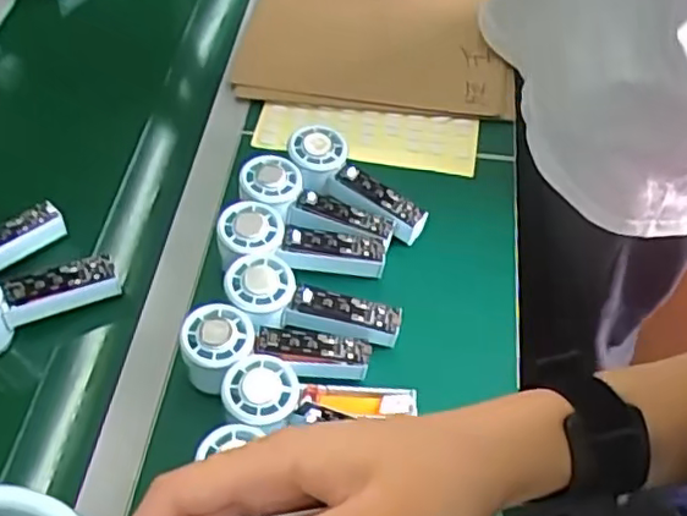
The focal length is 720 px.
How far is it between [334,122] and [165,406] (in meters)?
0.345

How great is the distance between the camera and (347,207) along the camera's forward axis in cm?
66.3

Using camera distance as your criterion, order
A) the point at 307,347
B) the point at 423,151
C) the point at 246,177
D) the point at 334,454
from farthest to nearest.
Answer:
the point at 423,151
the point at 246,177
the point at 307,347
the point at 334,454

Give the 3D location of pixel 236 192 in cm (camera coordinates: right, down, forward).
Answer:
(-9.6, -5.9, 65.0)

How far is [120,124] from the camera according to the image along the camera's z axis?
112.9 cm

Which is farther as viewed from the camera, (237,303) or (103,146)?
(103,146)

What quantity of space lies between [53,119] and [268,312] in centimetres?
69.3

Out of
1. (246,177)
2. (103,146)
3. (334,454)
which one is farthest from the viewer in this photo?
(103,146)

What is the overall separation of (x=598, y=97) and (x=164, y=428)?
467mm

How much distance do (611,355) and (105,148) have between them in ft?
2.667

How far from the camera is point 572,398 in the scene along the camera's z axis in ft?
0.881

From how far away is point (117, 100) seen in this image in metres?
1.107

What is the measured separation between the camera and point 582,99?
0.639 metres

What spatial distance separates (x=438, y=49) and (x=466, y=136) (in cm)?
12.4

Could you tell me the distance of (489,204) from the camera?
74.2cm

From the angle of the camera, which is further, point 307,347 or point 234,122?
point 234,122

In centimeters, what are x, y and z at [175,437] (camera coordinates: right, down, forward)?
(-14.0, 14.9, 60.4)

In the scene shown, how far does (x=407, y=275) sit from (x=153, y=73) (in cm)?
57.1

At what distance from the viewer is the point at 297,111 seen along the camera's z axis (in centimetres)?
78.5

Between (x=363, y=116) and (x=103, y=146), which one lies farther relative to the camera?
(x=103, y=146)

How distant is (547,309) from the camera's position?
0.844 metres

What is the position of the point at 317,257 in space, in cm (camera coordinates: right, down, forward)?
(-2.3, -0.1, 63.5)

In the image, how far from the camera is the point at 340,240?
639mm
